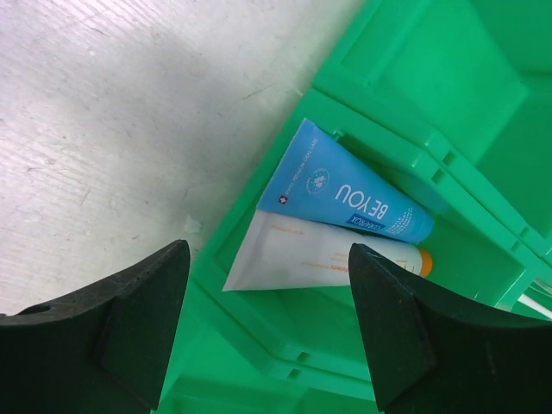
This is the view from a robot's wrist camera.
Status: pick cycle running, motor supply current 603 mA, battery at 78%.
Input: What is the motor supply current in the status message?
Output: 603 mA
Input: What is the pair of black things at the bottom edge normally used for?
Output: They are used for gripping and picking up objects.
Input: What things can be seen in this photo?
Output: Blue tube, white tube, green bins, black gripper fingers
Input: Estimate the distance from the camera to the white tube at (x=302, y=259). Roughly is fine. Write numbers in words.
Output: Seven inches
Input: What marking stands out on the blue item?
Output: It has large white letters that look like "BEYON", upside down in this view.
